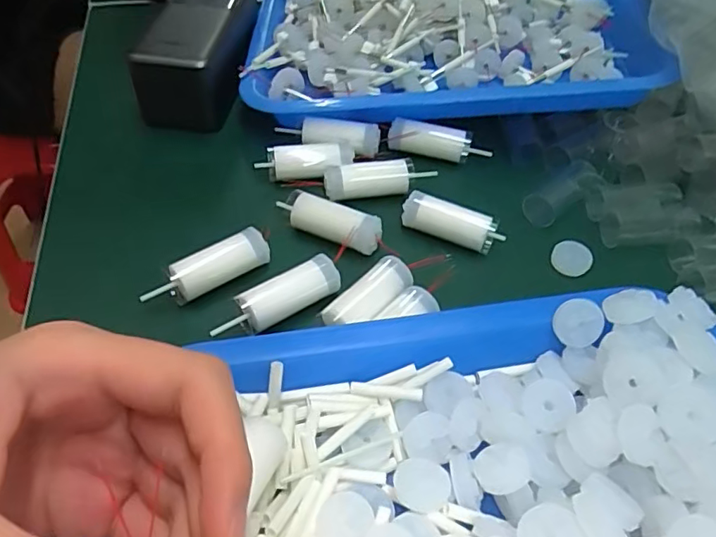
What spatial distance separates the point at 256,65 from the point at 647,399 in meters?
0.314

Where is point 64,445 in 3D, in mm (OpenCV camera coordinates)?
(-81, 49, 153)

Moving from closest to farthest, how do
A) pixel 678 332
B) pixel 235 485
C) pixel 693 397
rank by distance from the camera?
pixel 235 485
pixel 693 397
pixel 678 332

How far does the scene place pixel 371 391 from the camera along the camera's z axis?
0.233 meters

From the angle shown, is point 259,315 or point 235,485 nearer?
point 235,485

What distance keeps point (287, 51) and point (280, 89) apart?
0.153 feet

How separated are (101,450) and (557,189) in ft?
0.895

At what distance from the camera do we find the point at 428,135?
0.352 m

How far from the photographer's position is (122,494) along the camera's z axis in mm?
159

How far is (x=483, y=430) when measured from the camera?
0.217 metres

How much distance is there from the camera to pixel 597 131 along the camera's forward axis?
14.22 inches

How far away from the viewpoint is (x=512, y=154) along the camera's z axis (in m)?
0.358

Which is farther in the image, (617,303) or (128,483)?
(617,303)

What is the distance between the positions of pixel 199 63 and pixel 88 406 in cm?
25.6

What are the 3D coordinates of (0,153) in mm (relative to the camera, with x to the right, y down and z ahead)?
(-569, -183, 878)

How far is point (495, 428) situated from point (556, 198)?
159mm

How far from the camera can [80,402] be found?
139mm

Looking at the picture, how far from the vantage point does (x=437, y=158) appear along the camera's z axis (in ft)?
1.182

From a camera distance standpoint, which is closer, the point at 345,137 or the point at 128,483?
the point at 128,483

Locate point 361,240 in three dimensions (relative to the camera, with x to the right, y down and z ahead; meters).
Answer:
(0.002, -0.015, 0.296)

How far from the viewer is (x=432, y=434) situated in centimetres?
21.9

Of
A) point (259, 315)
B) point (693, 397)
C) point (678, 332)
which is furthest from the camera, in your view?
point (259, 315)

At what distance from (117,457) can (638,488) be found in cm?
17.8
